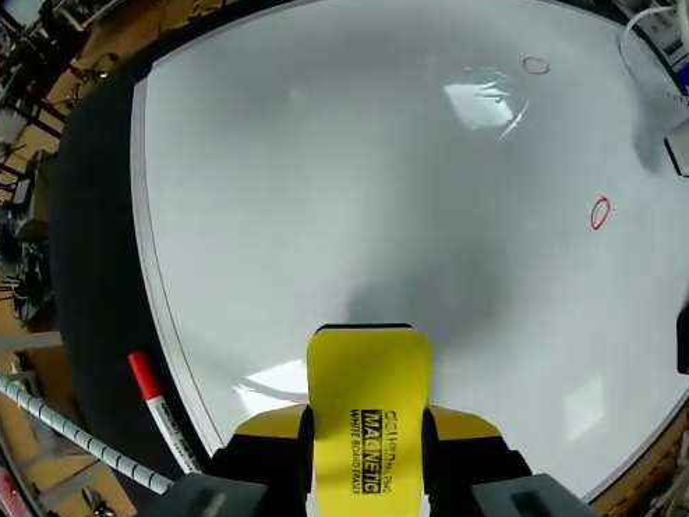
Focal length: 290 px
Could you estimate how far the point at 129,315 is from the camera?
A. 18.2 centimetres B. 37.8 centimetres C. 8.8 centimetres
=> A.
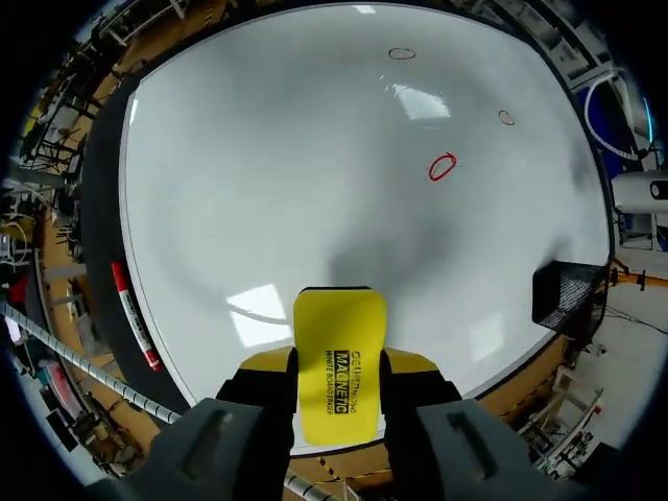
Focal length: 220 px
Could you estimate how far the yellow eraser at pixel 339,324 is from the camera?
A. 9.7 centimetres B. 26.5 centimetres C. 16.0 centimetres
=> A.
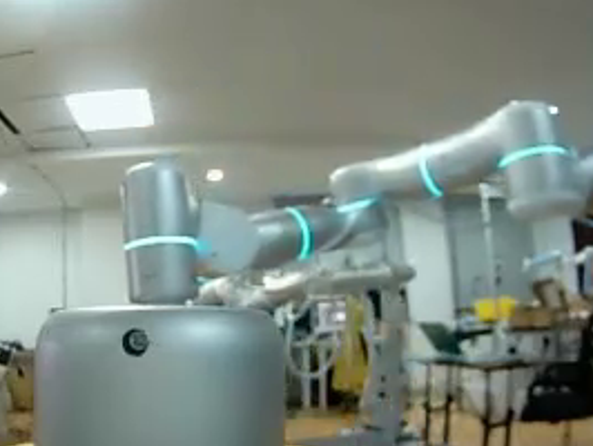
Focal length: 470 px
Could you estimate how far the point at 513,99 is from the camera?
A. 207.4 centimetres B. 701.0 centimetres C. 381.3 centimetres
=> C.
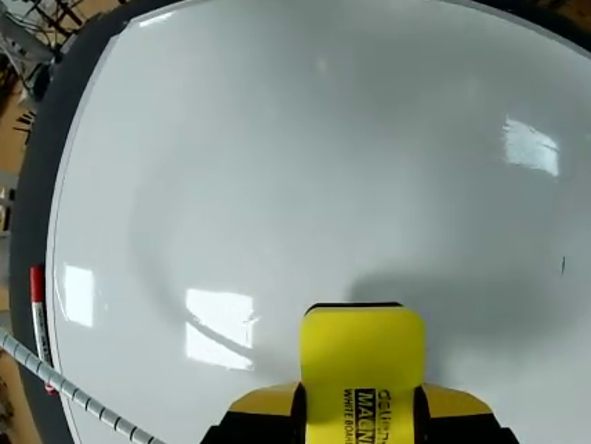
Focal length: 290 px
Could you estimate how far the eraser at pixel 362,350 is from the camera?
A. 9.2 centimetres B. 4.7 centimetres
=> A.
